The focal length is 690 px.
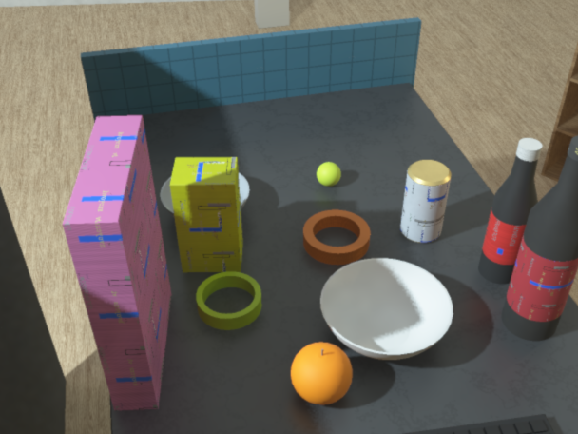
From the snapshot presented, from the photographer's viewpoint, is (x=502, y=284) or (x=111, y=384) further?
(x=502, y=284)

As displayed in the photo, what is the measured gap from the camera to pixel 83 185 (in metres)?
0.727

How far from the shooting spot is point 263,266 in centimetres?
107.8

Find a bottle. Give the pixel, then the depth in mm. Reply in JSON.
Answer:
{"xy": [510, 215], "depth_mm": 964}

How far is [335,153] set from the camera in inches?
51.82

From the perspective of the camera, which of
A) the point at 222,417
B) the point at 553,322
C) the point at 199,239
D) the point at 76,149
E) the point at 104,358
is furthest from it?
the point at 76,149

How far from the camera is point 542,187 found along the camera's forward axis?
2.568 metres

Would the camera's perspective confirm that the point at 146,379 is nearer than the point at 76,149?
Yes

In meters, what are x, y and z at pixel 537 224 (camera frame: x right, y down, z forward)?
(0.307, 0.009, 0.857)

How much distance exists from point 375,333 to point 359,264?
0.338ft

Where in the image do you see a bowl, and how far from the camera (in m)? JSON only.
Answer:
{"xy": [386, 307], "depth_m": 1.002}

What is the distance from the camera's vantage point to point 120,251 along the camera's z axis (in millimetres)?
706

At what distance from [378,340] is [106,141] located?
45.0cm

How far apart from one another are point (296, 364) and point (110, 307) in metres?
0.243

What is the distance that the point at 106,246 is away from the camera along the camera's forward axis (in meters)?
0.700

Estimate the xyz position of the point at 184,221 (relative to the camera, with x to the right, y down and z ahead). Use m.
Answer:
(-0.150, 0.006, 1.002)

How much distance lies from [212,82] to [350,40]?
0.297m

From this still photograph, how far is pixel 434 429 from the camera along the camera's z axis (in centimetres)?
83.5

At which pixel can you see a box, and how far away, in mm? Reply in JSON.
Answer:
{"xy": [207, 213], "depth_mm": 994}

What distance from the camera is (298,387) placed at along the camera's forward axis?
85.2 cm
